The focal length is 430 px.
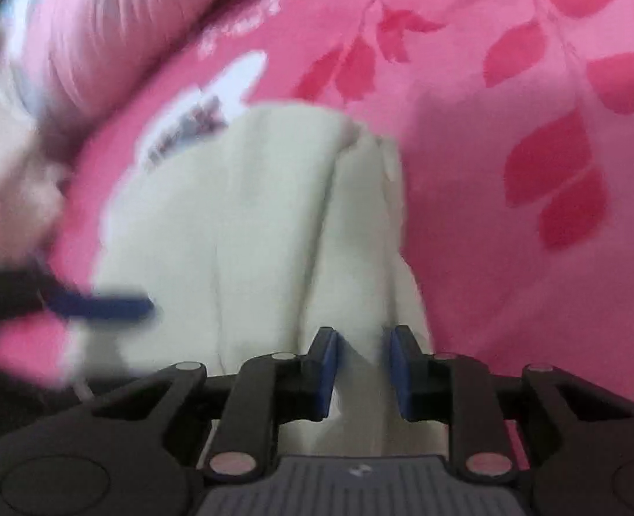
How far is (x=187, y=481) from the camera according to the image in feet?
0.18

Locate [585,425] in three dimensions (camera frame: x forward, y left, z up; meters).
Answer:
(0.059, -0.044, -0.028)

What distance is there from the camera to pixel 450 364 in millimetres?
94

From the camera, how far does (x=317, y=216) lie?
0.15 meters

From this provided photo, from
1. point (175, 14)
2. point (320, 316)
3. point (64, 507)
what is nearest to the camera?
point (64, 507)

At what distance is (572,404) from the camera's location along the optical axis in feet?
0.24

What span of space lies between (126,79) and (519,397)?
62.5 cm

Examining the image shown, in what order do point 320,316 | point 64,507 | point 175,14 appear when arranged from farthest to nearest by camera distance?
point 175,14 > point 320,316 > point 64,507

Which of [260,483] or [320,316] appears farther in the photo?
[320,316]

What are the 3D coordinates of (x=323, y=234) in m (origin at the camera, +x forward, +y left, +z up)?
(0.154, -0.002, 0.008)

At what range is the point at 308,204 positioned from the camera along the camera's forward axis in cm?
15.6

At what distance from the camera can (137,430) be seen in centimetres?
6.5

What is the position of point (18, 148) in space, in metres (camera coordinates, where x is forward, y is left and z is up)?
(0.558, 0.472, 0.166)

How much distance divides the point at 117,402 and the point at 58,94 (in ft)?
2.08

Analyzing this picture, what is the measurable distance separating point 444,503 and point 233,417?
0.130 feet

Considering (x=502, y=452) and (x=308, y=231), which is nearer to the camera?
(x=502, y=452)

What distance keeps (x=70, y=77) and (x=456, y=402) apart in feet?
2.11

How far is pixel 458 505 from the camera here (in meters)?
0.05

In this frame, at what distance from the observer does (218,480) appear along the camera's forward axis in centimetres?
5.6

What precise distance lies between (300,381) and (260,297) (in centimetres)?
5.6

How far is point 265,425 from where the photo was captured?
0.234 ft

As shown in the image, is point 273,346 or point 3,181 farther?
point 3,181

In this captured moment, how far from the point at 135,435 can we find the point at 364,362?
0.264ft
